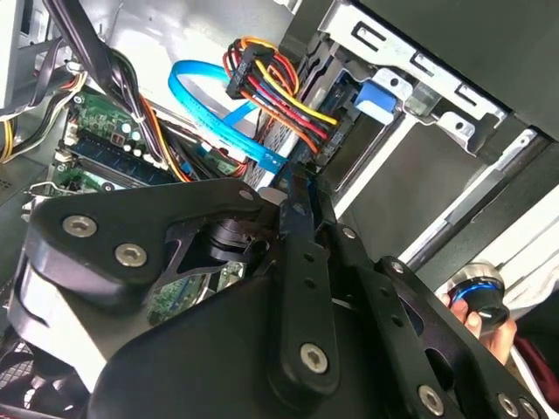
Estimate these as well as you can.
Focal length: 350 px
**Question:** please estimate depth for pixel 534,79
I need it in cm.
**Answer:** 12.4 centimeters.

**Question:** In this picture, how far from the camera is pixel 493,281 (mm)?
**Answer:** 394 millimeters.

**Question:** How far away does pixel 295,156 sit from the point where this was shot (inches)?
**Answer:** 6.8 inches.

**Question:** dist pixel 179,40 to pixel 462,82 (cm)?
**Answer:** 22.8 centimeters.

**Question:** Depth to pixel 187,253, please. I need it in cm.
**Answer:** 10.4 centimeters.

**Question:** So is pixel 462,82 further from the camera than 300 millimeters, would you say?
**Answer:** No.

